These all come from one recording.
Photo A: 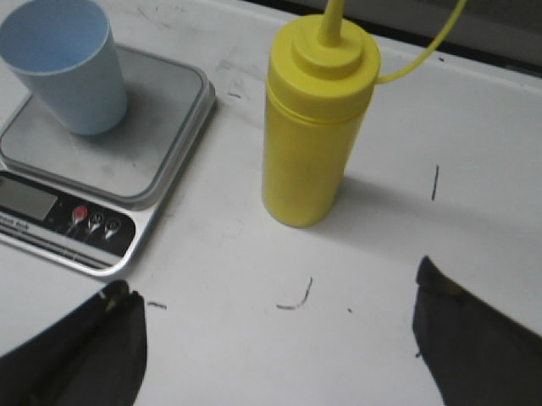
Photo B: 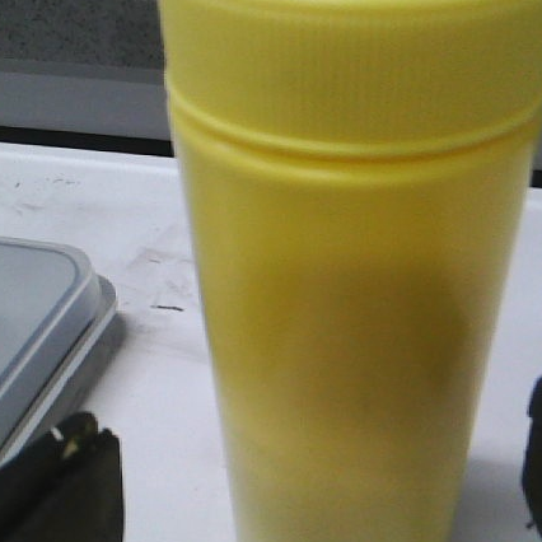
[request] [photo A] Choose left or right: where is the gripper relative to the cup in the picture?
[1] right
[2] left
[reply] 1
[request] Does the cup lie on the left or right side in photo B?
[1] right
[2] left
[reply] 1
